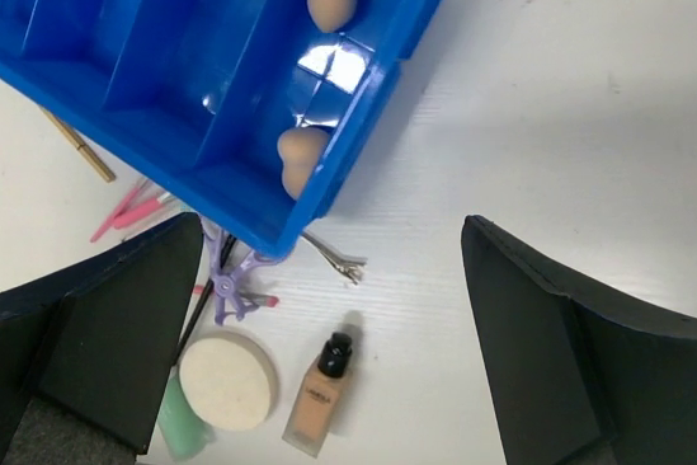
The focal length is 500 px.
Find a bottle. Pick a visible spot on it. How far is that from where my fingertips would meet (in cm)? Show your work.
Where the fingertips would meet: at (329, 225), depth: about 14.9 cm
Bottle: at (328, 377), depth: about 37.2 cm
Forward = object depth - fingertip depth = 37.2 - 14.9 = 22.3 cm
Right of the fingertips: about -1.0 cm
Down from the fingertips: about 14.3 cm
Straight-line distance = sqrt(forward^2 + right^2 + down^2) = sqrt(22.3^2 + (-1.0)^2 + 14.3^2) = 26.5 cm
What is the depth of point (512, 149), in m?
0.333
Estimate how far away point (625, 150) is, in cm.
31.3
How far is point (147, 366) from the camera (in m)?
0.111
